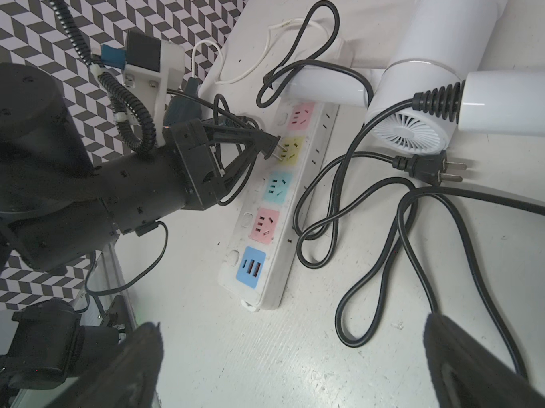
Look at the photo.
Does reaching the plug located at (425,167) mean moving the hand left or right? right
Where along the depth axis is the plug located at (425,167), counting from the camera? 8.3 inches
